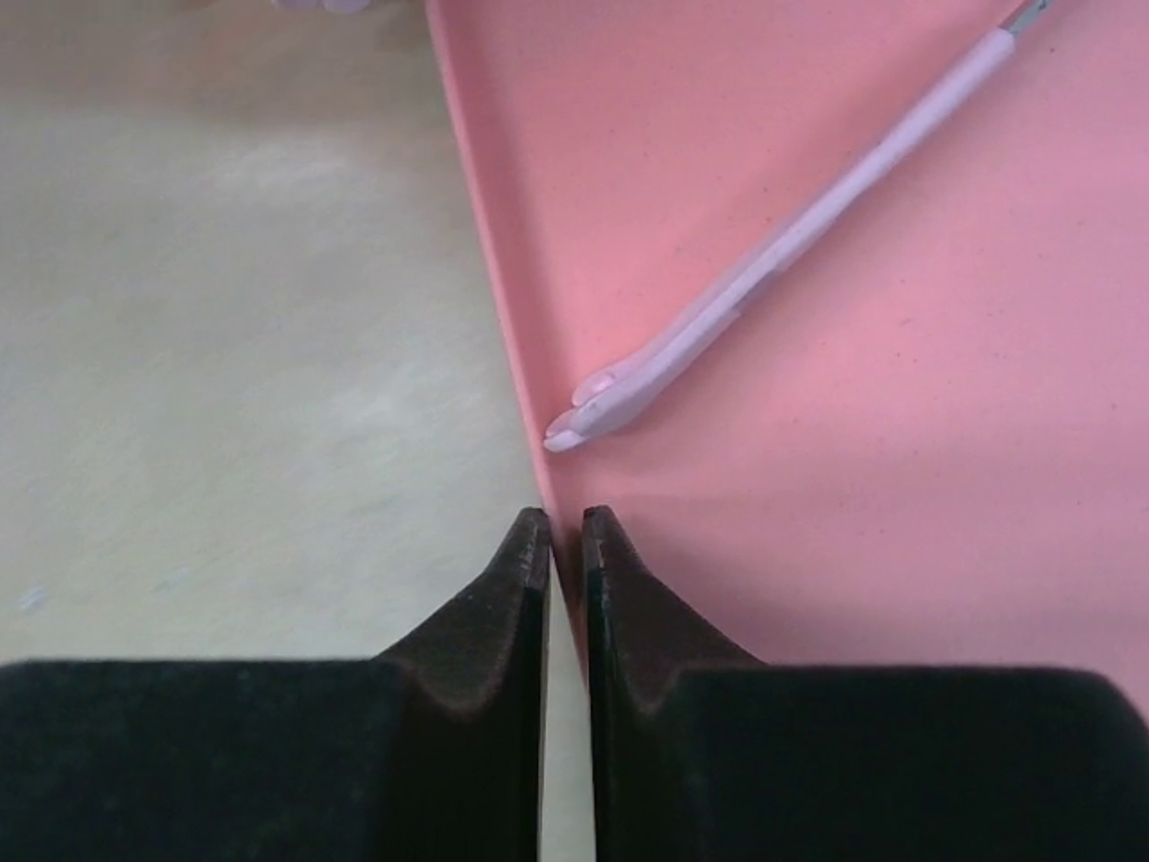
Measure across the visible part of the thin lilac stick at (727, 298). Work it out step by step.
Physical span ≈ 10.8 cm
Edges: (551, 451), (1014, 50)
Span in pixels = √((1014 − 551)² + (451 − 50)²) = 613 px
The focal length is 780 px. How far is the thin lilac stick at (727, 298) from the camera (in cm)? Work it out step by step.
Depth = focal length × physical span ÷ span in pixels = 780 × 10.8 ÷ 613 = 13.7 cm
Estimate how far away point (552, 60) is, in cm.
14.9
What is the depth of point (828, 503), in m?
0.15
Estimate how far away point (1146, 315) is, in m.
0.14
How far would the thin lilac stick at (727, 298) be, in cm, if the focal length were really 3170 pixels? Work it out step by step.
Depth = focal length × physical span ÷ span in pixels = 3170 × 10.8 ÷ 613 = 55.8 cm
